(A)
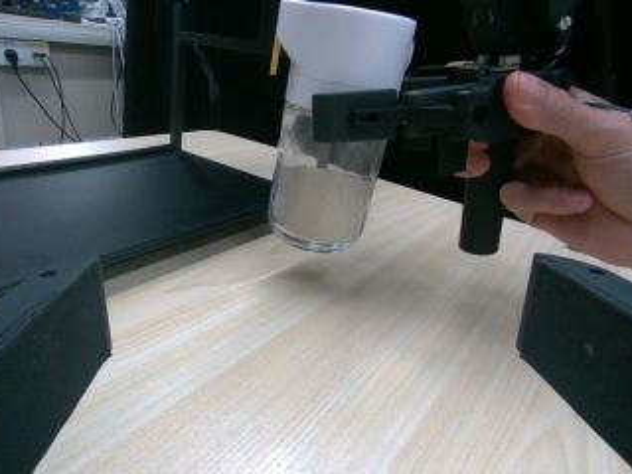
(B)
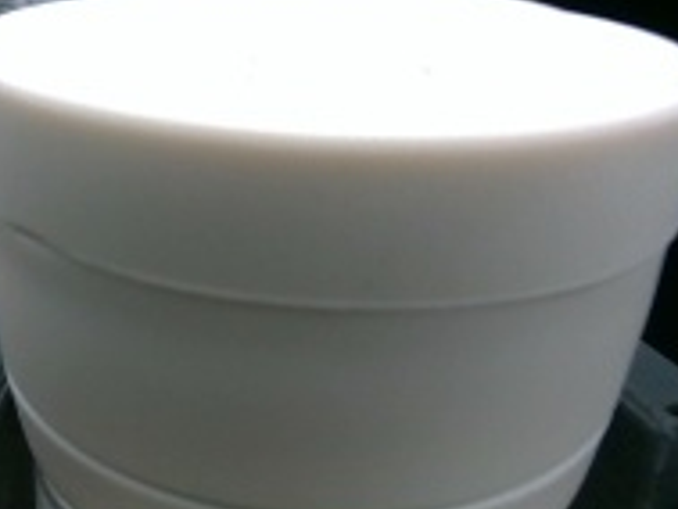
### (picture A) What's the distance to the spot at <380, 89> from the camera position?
Approximately 21.0 cm.

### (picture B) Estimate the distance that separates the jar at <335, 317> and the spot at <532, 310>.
approx 1.4 cm

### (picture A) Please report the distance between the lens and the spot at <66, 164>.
Approximately 38.1 cm.

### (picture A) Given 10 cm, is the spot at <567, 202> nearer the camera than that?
no

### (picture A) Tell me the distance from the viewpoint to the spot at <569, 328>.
Maybe 8.9 cm.

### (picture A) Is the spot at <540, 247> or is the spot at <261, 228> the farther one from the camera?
The spot at <540, 247> is deeper.

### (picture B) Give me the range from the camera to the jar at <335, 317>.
I'd estimate 5.0 cm.

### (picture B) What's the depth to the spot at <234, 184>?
4.6 cm.

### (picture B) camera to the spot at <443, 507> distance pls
That's 6.0 cm.

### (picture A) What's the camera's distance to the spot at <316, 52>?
The camera is 20.3 cm from the spot at <316, 52>.

